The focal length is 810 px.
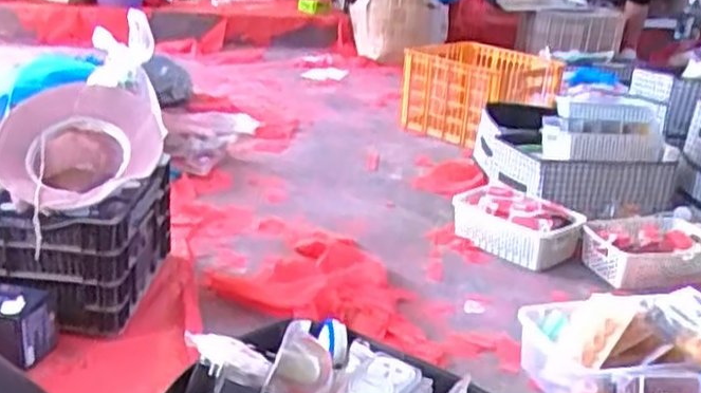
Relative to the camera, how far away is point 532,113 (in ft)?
8.35

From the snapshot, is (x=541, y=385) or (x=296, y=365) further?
(x=541, y=385)

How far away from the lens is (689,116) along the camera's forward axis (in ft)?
7.26

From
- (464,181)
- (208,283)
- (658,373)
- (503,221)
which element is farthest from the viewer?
(464,181)

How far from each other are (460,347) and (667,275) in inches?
24.56

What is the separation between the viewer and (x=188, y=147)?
2662mm

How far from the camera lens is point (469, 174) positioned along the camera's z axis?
8.469 feet

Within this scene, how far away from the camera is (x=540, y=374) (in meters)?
1.46

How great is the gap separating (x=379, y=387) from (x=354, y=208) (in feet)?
5.28

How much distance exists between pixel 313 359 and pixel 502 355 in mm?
599

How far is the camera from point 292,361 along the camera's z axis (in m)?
1.05

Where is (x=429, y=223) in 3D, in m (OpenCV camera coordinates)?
(0.237, 0.081, 2.432)

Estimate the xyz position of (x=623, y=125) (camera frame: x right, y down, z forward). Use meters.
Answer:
(0.702, -0.184, 2.108)

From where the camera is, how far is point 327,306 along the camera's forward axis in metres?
1.64

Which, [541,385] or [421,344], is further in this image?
[421,344]

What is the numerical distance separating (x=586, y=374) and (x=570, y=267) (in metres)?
0.62

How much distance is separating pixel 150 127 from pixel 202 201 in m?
0.64

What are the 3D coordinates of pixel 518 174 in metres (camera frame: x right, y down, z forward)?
(0.506, -0.065, 2.459)

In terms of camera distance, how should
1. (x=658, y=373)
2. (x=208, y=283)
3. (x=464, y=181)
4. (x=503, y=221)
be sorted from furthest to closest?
(x=464, y=181), (x=503, y=221), (x=208, y=283), (x=658, y=373)

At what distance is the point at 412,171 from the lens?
2796mm

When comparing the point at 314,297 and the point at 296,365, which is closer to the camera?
the point at 296,365

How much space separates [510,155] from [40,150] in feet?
4.58

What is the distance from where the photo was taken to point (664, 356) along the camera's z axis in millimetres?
1384
